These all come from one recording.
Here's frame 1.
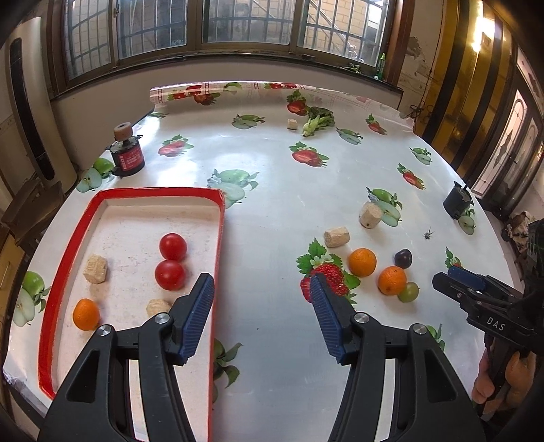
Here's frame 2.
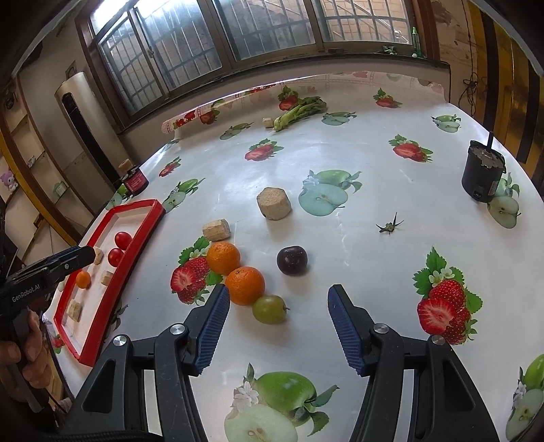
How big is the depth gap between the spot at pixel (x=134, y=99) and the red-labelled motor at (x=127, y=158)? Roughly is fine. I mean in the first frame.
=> The range offset of the spot at pixel (x=134, y=99) beyond the red-labelled motor at (x=127, y=158) is 31 in.
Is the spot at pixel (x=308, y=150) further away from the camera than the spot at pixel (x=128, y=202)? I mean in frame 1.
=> yes
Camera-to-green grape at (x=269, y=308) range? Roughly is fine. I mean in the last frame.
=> Looking through the camera, the green grape at (x=269, y=308) is about 6 in away.
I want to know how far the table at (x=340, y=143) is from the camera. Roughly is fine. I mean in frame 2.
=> The distance between the lens and the table at (x=340, y=143) is 13 in.
